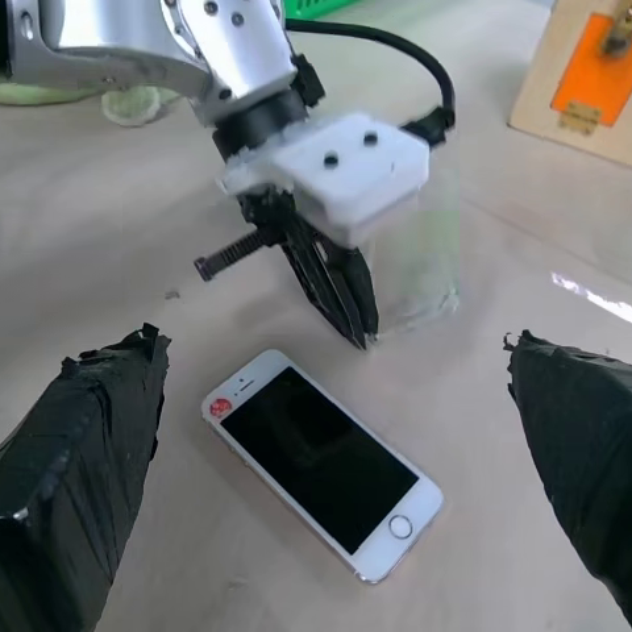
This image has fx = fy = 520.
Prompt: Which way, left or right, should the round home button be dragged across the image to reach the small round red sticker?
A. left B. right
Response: A. left

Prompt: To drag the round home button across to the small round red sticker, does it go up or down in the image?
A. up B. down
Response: A. up

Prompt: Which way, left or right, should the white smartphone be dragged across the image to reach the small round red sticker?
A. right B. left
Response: B. left

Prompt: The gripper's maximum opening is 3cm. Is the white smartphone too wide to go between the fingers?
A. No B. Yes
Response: B. Yes

